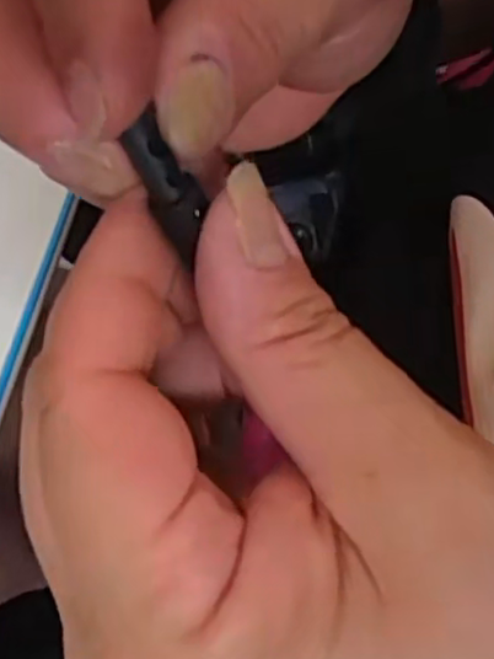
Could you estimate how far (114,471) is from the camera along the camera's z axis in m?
0.11

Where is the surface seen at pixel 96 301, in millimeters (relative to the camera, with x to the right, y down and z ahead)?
(-23, -4, 123)

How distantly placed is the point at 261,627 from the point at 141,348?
4.1 centimetres

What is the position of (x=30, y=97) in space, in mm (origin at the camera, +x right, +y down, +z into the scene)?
(-35, -37, 127)

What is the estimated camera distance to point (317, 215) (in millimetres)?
232

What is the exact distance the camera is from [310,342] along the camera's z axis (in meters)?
0.13

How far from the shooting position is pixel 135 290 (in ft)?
0.42

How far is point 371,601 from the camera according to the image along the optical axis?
117 millimetres

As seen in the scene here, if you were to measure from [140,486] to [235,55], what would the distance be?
6.8cm

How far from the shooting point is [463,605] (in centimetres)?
12.0

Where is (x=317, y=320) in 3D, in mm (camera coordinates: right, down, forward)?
(10, -2, 130)

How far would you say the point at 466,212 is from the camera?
0.32 m

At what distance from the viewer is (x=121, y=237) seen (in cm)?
12.8

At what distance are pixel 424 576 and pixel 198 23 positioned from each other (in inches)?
3.44

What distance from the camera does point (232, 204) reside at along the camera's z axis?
0.427 feet
